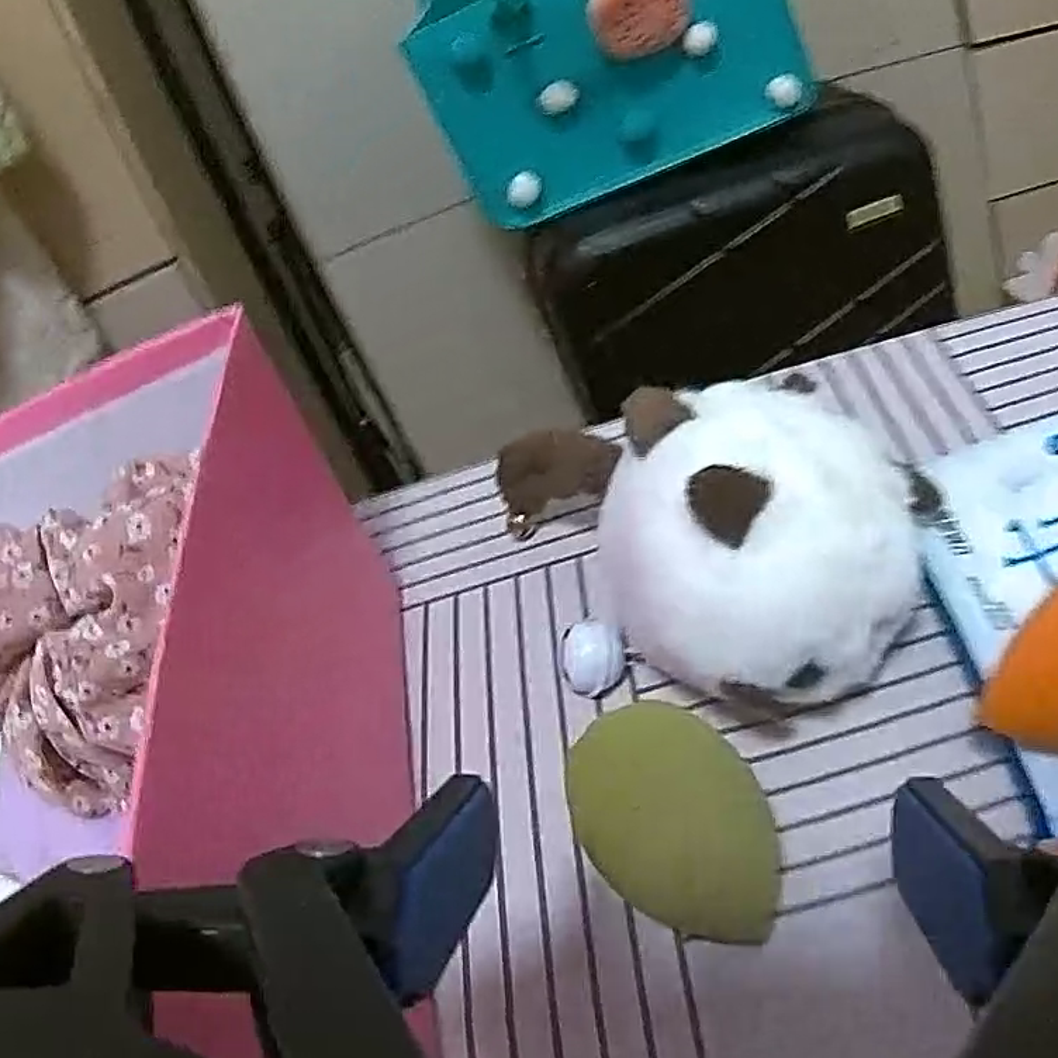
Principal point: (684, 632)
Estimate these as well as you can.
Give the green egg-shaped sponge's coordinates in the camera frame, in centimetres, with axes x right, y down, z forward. (-0.2, 5.8, 20.8)
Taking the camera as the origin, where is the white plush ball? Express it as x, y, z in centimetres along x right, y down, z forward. (1.6, 0.3, 22.1)
